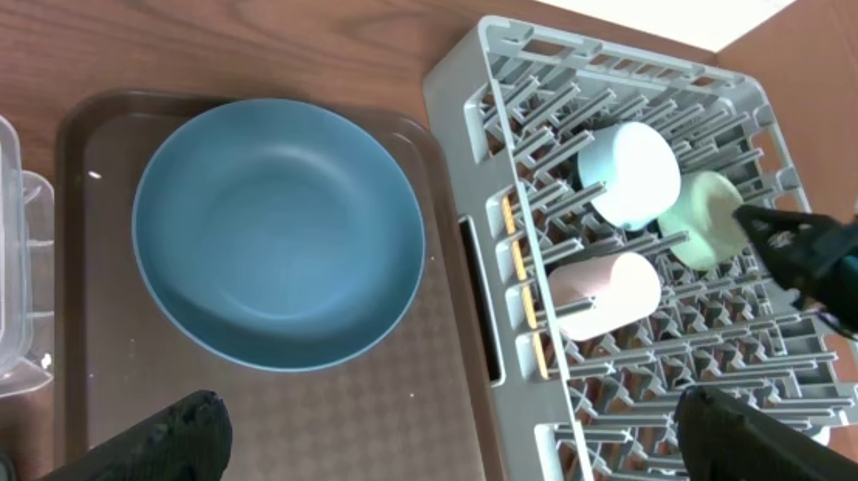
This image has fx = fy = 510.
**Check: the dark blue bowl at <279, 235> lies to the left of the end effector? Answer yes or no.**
Yes

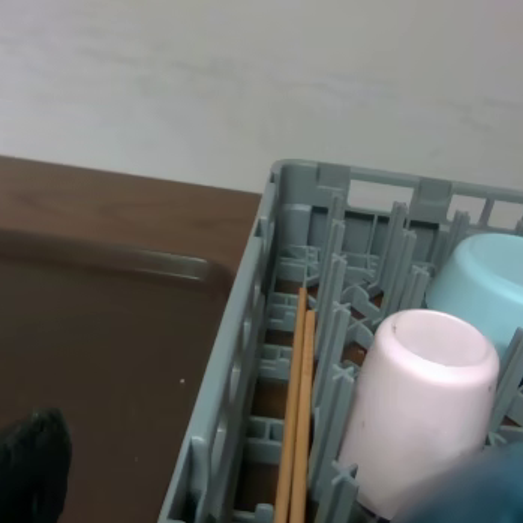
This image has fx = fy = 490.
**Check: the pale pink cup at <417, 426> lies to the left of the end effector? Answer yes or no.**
No

